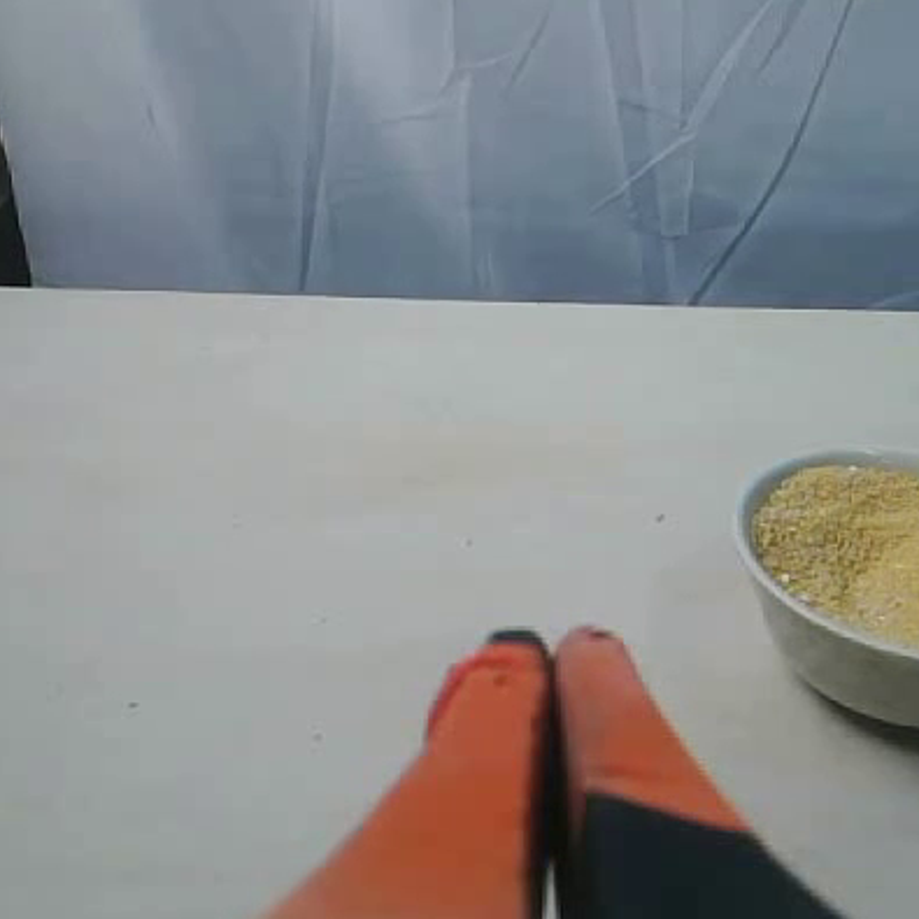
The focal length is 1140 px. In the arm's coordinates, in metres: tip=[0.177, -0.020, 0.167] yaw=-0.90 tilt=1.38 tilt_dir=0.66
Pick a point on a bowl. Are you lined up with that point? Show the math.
Bowl: at (899, 668)
Spot straight below the gripper: below the image
Gap right in the image ≈ 0.116 m
Gap up in the image ≈ 0.178 m
Image right, in the arm's axes = (cos(yaw), sin(yaw)) = (cos(-0.90), sin(-0.90)) = (0.622, -0.783)
Image up, in the arm's axes = (-sin(yaw), cos(yaw)) = (0.783, 0.622)
Move = gap right × image right + gap up × image up = 0.116 × (0.622, -0.783) + 0.178 × (0.783, 0.622) = (0.212, 0.020) m
New position = tip + move = (0.177, -0.020) + (0.212, 0.020) = (0.389, 0.000) m
Length of the move = √(0.212² + 0.020²) = 0.213 m
Lined up (within 0.02 m)? 0.213 ≥ 0.02, so no
